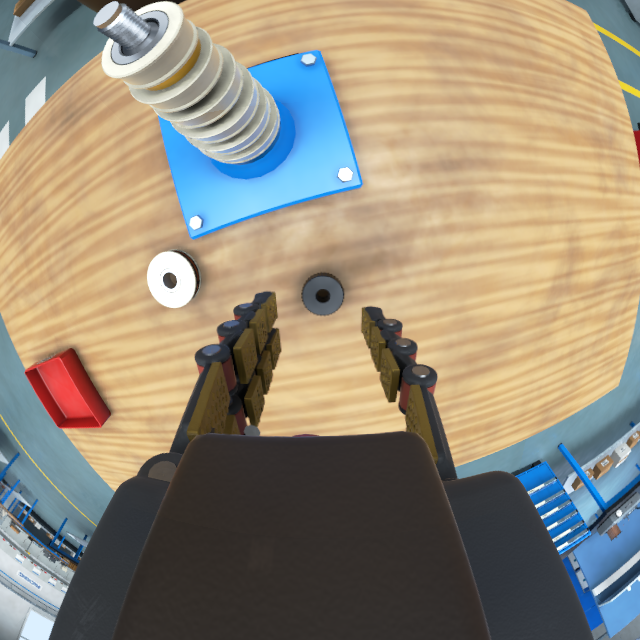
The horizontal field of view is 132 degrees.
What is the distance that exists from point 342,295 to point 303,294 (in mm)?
36

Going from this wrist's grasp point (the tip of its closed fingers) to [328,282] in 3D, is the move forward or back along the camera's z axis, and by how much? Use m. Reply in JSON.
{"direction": "forward", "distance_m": 0.081}

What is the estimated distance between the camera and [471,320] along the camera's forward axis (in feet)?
0.930

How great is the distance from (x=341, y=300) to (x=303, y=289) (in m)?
0.036

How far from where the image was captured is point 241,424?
11.5cm

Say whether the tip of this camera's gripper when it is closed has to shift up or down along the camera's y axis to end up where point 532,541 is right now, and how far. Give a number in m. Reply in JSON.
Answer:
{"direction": "down", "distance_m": 0.029}

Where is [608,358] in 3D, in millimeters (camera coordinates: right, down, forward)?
(532, 71, 309)

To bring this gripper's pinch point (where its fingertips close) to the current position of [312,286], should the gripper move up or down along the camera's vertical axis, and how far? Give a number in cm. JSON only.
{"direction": "up", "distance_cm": 3.9}

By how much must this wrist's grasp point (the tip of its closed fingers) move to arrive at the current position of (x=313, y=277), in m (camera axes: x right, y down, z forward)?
(-0.006, -0.047, 0.081)

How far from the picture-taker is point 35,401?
152.8cm

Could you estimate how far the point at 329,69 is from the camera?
0.188 m

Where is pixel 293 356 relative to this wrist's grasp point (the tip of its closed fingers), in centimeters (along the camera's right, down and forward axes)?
(-2.9, 3.2, 13.2)

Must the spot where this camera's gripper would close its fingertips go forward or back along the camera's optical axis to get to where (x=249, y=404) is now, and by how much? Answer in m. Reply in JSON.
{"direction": "back", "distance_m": 0.050}

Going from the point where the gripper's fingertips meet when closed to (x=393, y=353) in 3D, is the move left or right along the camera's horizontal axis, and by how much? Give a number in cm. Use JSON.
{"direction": "right", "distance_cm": 3.4}

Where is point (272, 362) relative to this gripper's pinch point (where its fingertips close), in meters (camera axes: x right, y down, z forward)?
(-0.030, 0.018, 0.001)

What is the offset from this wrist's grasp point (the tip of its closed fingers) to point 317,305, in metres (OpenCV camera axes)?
(-0.002, -0.022, 0.089)

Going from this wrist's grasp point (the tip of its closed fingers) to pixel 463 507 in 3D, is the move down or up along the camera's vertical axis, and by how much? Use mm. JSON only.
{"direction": "down", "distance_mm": 25}

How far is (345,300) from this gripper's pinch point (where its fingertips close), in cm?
11.4

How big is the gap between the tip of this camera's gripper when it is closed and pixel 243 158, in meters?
0.138

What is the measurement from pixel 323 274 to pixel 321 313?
0.037 metres
